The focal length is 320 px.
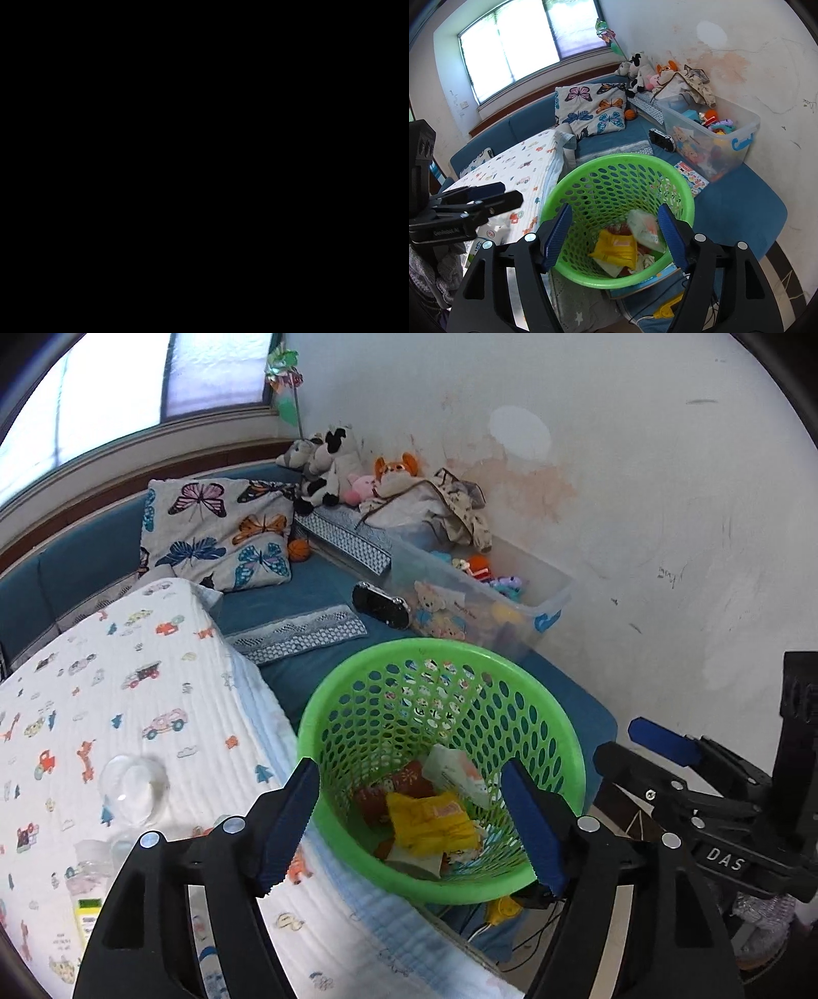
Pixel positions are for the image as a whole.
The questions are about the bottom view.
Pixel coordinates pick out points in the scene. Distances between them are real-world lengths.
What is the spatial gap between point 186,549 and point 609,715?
140.5cm

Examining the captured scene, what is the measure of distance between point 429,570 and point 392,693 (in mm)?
426

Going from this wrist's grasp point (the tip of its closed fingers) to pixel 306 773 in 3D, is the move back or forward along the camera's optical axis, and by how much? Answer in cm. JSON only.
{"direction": "back", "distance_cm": 2.8}

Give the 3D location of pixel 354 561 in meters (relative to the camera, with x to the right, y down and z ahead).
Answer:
(-0.172, -0.387, 0.956)

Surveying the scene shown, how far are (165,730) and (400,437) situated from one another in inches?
44.64

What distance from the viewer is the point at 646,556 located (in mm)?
548

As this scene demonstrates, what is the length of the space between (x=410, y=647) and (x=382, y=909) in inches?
10.19

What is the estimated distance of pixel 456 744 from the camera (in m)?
0.443

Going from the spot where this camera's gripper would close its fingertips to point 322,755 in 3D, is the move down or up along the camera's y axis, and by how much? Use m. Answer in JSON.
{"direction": "down", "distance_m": 0.033}

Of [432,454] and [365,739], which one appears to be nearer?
[365,739]

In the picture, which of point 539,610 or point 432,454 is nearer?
point 539,610

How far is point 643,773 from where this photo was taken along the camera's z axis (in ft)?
0.368

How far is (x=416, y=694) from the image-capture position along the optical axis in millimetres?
393

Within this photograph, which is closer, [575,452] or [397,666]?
[397,666]

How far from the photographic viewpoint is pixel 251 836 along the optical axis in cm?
6.8

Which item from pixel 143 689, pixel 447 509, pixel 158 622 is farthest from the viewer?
pixel 447 509

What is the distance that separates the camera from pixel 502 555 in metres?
0.834

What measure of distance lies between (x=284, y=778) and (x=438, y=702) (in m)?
0.233

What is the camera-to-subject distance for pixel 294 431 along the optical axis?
3.764 feet

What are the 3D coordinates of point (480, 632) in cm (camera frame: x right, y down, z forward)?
(16.3, -11.1, 68.6)

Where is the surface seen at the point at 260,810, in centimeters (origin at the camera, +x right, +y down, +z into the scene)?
(-4.2, 3.7, 7.9)

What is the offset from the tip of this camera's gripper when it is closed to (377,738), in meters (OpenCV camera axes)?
(-0.040, 0.041, 0.290)

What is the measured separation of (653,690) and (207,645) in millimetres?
969

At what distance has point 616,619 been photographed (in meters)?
0.679

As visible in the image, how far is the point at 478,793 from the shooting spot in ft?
1.205

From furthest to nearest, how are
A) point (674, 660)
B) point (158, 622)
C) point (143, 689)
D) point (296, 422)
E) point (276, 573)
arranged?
point (296, 422), point (276, 573), point (674, 660), point (158, 622), point (143, 689)

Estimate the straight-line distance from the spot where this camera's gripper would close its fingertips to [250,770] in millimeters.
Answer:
158
